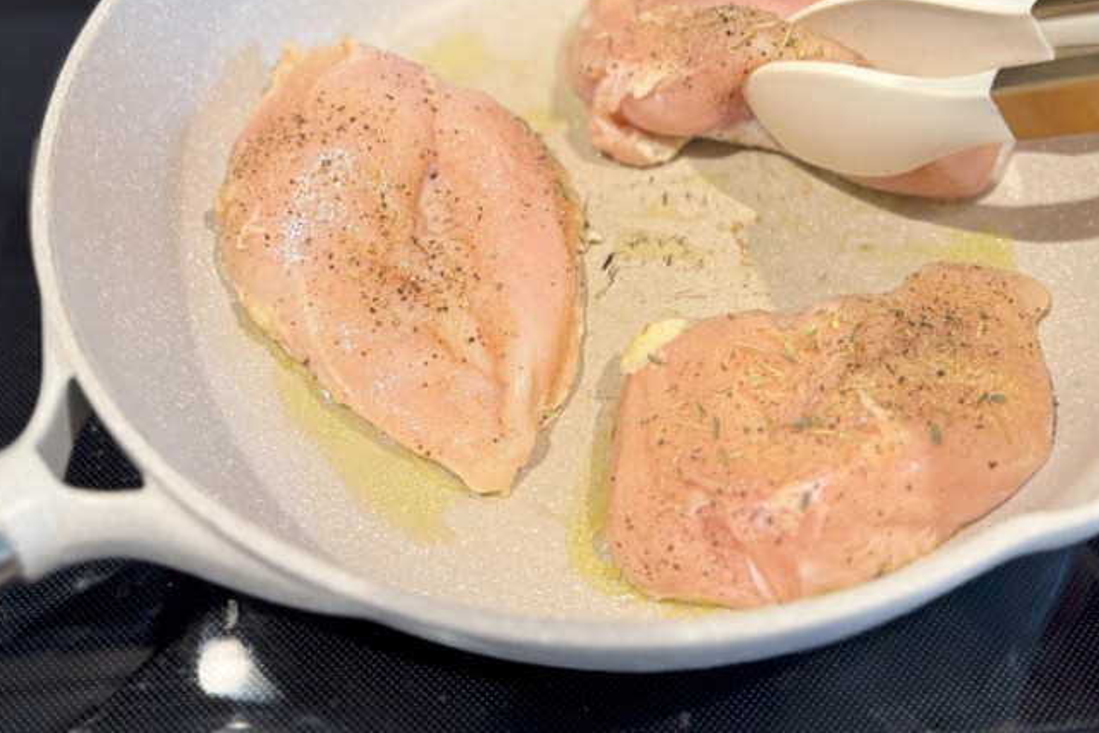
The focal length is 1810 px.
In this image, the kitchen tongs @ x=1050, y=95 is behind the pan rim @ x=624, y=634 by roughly 7.0 cm.
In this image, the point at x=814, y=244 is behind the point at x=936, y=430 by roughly 7.0 cm.
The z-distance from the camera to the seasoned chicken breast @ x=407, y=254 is 48.9 cm.
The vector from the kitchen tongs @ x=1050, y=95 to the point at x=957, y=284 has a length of 5.8 cm.
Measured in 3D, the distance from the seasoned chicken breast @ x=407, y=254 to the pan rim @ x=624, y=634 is 14.6 cm.
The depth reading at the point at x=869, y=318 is 46.8 cm.
